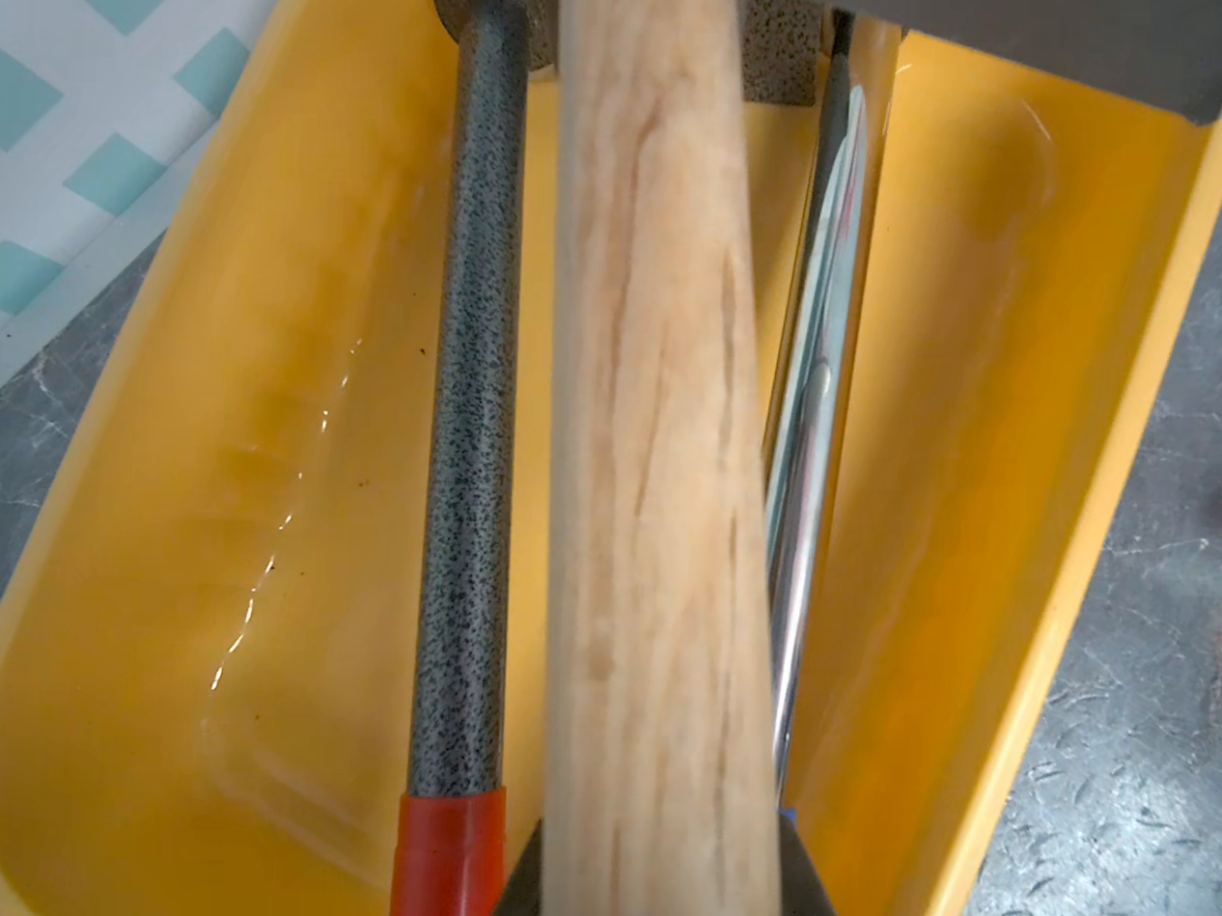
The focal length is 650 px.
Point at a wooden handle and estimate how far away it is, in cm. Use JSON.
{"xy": [659, 860], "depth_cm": 6.0}
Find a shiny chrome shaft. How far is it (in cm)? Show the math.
Position in the image: (840, 212)
Opposite edges: (772, 397), (845, 408)
Size in the image = √((845 − 772)² + (408 − 397)²) = 74 px
True size ≈ 2.0 cm
Depth = focal length × true size ÷ size in the image = 650 × 2.0 ÷ 74 = 17.6 cm
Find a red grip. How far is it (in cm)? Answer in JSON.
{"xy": [447, 860], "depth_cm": 14.3}
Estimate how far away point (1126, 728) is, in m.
0.216
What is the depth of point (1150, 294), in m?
0.159
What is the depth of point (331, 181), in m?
0.207
